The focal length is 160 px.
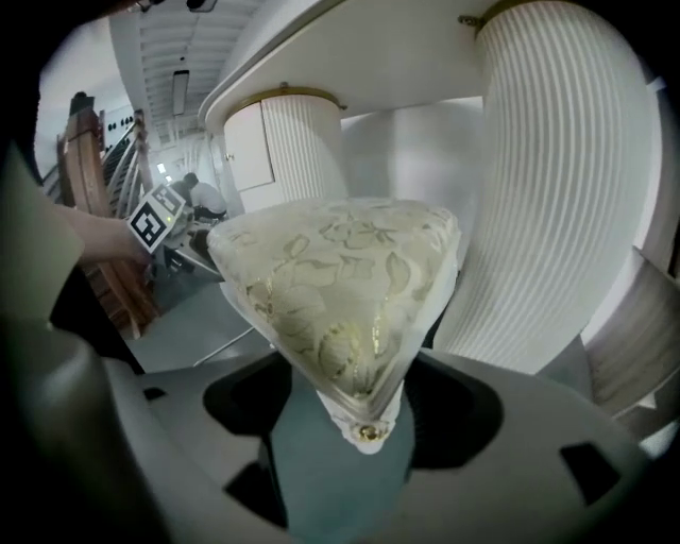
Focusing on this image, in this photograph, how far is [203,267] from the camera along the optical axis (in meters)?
0.207
